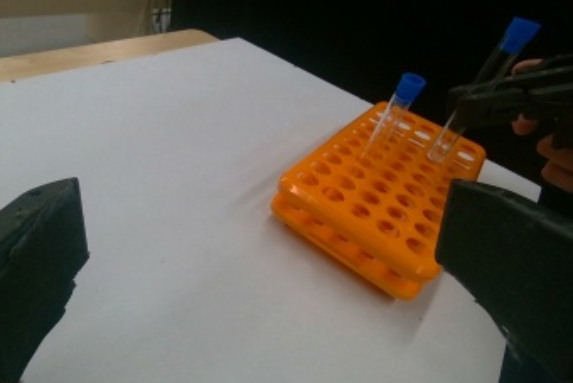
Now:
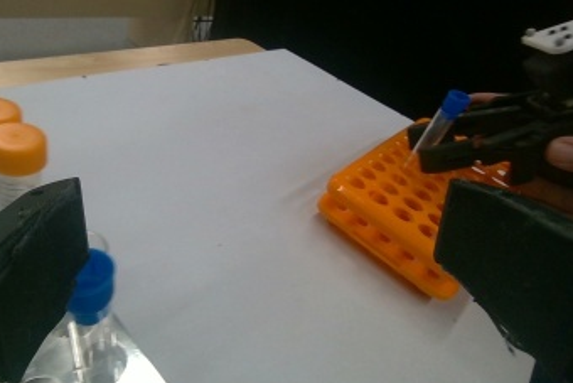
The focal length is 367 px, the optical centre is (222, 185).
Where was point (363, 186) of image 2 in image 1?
[316, 183]
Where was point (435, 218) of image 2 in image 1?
[396, 212]
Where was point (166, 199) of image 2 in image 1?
[101, 214]
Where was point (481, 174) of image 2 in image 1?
[441, 158]
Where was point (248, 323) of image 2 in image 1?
[193, 350]
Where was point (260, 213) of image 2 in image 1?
[209, 220]
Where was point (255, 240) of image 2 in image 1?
[202, 252]
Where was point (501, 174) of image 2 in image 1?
[464, 158]
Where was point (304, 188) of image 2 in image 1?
[258, 187]
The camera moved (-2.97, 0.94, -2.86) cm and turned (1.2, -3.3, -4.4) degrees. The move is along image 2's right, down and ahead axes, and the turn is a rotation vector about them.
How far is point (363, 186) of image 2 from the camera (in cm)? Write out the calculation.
Match in image 1: (316, 183)
Lens distortion: small
Corrected for the turn = (316, 183) rotated by (-1.2, 3.3, 4.4) degrees = (338, 199)
Parallax in x = 338 - 363 = -25 px
Pixels from centre = 338 - 222 = 116 px
Depth = (focal length · move right - pixels from centre · move ahead) / parallax = (367 · (-2.97) - 116 · (-2.86)) / (-25) = (-1089.99 - (-331.76)) / (-25) = -758.23 / (-25) = 30.3 cm
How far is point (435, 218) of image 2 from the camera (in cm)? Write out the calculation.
Match in image 1: (396, 212)
Lens distortion: small
Corrected for the turn = (396, 212) rotated by (-1.2, 3.3, 4.4) degrees = (420, 235)
Parallax in y = 235 - 218 = 17 px
Pixels from centre = 235 - 185 = 50 px
Depth = (focal length · move down - pixels from centre · move ahead) / parallax = (367 · 0.94 - 50 · (-2.86)) / 17 = (344.98 - (-143)) / 17 = 487.98 / 17 = 28.7 cm
